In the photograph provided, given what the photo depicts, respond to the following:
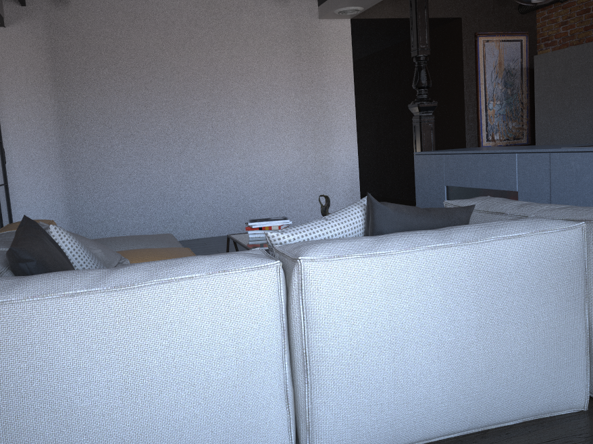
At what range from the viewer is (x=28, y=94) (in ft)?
20.2

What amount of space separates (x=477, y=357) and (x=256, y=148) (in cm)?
533

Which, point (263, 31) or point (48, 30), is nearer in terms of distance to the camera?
point (48, 30)

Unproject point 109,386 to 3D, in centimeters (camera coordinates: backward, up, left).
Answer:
(-153, -42, 48)

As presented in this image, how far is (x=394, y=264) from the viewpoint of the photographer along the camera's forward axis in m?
1.80

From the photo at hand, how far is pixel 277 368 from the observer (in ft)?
5.62

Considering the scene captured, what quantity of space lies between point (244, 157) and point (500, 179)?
3.48 meters

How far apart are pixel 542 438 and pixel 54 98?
19.0ft

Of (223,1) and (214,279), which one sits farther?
(223,1)

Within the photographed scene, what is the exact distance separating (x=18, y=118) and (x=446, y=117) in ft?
17.3

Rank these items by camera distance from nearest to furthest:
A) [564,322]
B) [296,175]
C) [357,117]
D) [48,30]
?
[564,322], [48,30], [296,175], [357,117]

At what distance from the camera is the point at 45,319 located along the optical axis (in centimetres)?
151

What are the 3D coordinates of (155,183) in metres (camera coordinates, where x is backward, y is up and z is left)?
(-6.63, 0.42, 1.56)

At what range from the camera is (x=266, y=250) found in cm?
331

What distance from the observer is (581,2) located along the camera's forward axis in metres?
7.13

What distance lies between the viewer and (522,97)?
7.86 metres

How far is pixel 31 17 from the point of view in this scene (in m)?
6.09

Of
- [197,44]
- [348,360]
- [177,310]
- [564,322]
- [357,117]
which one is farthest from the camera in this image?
[357,117]

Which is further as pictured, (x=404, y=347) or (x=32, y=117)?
(x=32, y=117)

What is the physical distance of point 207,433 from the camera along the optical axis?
1.63 metres

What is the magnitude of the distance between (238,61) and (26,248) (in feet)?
16.9

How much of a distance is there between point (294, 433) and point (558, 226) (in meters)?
1.09

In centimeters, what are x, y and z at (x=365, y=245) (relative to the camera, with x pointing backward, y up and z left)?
(-184, -7, -21)
